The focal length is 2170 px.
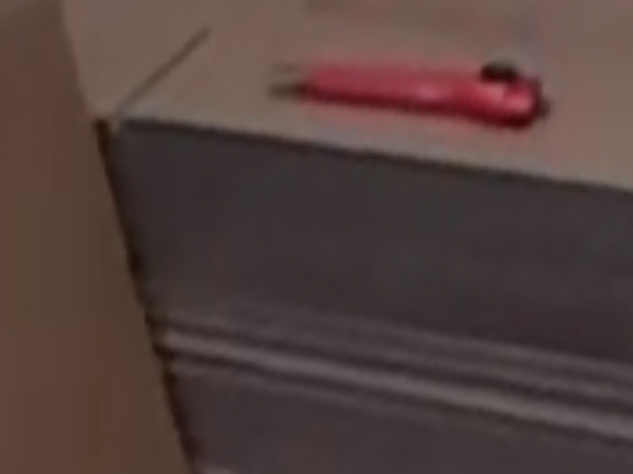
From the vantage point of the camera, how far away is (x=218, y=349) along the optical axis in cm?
113.4

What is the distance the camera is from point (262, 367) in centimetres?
115.7

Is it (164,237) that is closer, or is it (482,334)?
(164,237)

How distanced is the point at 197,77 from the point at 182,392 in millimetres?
165

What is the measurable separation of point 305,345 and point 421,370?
0.235ft

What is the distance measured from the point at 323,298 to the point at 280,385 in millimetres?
53

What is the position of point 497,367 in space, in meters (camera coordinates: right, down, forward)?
(0.101, 0.073, 1.225)

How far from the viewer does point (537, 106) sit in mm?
1112

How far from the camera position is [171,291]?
43.66 inches

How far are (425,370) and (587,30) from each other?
20.7 centimetres

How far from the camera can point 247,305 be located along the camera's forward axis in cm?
114.5

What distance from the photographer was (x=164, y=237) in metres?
1.107

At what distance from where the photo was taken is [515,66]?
42.88 inches

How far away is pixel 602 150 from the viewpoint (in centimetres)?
117.7

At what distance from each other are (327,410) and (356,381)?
2.3 cm

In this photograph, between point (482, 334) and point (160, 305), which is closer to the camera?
point (160, 305)

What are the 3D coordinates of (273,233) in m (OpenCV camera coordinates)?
(-0.023, -0.002, 1.148)

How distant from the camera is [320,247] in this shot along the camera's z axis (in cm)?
116.4

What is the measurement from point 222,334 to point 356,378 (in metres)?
0.093

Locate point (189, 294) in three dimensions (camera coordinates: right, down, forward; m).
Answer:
(-0.065, 0.030, 1.113)
